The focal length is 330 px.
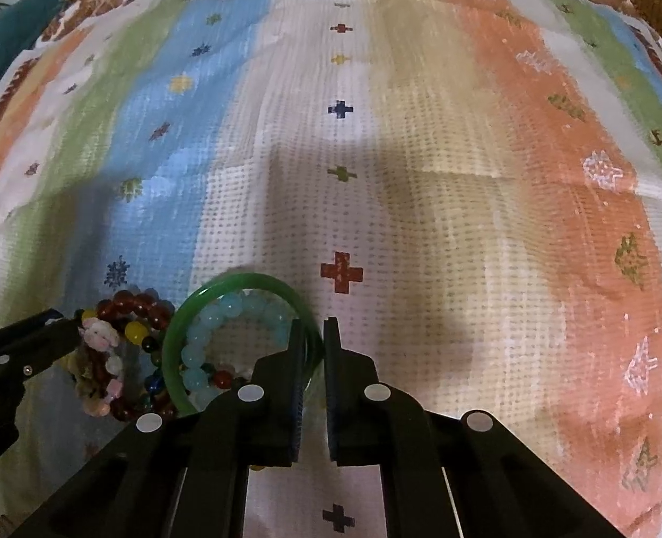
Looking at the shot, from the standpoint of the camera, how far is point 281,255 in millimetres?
159

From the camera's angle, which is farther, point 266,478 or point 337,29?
point 337,29

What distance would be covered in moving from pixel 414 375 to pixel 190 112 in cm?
23.0

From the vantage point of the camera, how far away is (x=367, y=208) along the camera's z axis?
6.44 inches

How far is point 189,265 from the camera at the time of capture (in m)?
0.164

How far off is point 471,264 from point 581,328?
75 millimetres

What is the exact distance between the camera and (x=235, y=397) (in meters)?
0.076

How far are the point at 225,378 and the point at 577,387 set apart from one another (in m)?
0.177

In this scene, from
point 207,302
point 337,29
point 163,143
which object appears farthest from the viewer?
point 337,29

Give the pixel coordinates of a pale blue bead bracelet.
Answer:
(235, 314)

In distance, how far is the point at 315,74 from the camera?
0.209 metres

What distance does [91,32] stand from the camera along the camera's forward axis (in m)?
0.318

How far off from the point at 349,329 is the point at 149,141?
0.196 m

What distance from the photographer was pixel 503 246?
5.93 inches

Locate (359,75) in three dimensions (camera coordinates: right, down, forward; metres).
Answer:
(0.022, -0.138, 0.204)

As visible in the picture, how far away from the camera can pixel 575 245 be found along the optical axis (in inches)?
5.83

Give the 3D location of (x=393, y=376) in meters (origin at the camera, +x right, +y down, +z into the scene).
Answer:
(0.028, 0.047, 0.136)

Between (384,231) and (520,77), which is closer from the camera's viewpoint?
(384,231)
